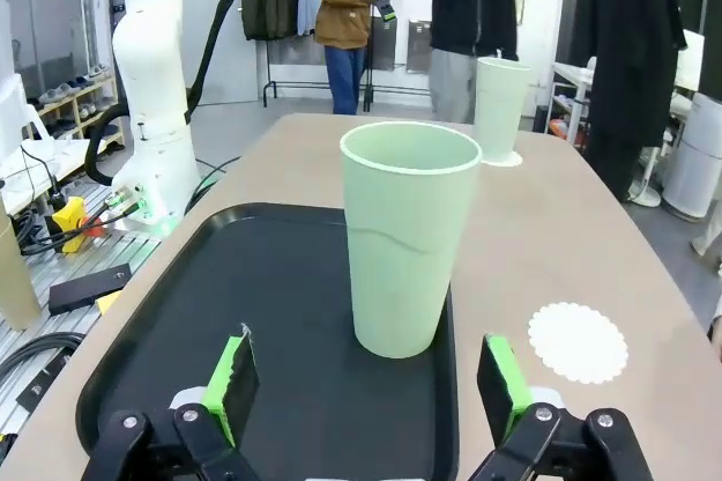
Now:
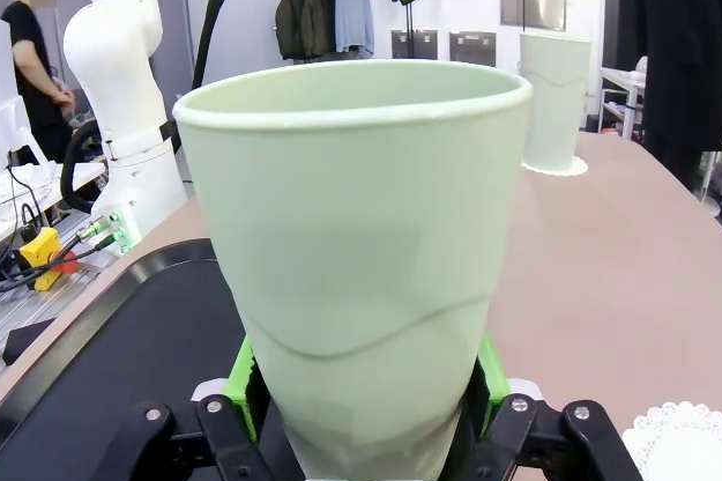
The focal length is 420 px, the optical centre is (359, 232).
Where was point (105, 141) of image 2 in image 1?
[136, 123]
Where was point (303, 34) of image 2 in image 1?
[267, 17]
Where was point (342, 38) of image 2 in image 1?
[303, 22]
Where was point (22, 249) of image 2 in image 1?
[55, 215]
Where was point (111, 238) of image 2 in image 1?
[136, 206]
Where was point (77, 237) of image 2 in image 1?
[106, 205]
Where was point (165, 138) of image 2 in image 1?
[187, 122]
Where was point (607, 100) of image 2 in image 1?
[557, 92]
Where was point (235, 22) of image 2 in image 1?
[201, 2]
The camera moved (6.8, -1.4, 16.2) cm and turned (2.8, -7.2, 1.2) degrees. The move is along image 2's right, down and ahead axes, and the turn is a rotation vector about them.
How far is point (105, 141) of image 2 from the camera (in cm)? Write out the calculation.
In image 1: (136, 123)
Lens distortion: too large to triangulate
Depth by eye ≈ 53.1 cm
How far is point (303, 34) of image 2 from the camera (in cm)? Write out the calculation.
In image 1: (267, 17)
Lens distortion: too large to triangulate
Depth by eye ≈ 349.4 cm
